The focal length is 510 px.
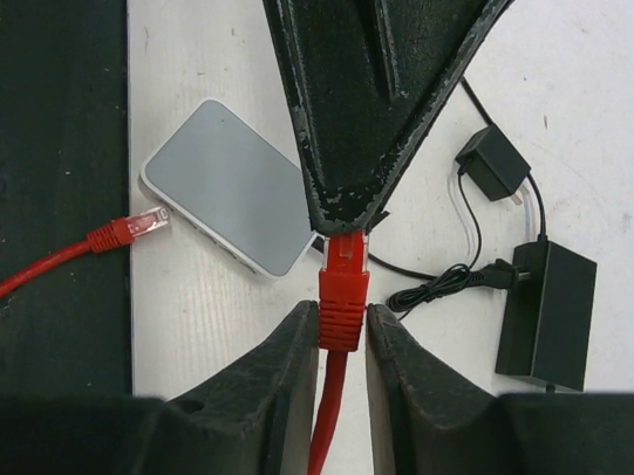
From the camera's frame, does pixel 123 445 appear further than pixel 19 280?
No

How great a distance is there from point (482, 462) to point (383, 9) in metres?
0.096

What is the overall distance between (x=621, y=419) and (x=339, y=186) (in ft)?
0.310

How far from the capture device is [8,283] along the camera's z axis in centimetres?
26.6

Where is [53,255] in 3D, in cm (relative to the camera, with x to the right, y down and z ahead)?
(-13.8, 1.0, 27.6)

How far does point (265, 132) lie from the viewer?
1.108 feet

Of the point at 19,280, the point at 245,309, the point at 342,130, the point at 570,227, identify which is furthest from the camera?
the point at 570,227

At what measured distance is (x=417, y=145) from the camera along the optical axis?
12.1 centimetres

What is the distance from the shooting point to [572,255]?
0.382 metres

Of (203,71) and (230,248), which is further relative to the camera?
(203,71)

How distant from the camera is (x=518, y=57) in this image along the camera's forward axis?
447 millimetres

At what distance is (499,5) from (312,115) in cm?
4.7

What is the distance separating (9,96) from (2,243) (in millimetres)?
80

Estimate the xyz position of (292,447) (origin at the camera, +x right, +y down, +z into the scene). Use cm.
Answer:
(-0.4, 3.7, 9.0)

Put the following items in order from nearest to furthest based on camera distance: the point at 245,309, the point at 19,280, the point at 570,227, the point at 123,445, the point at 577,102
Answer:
the point at 123,445
the point at 19,280
the point at 245,309
the point at 570,227
the point at 577,102

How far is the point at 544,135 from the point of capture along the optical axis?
17.49 inches

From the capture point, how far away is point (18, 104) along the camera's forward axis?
284 mm

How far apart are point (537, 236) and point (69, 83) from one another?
1.133ft

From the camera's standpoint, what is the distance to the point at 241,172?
30.4cm

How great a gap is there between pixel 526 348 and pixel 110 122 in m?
0.313

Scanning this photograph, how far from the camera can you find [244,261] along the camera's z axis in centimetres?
30.0

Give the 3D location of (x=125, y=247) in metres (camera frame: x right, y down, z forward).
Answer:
(-0.107, 0.006, 0.293)

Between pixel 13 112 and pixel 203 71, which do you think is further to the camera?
pixel 203 71
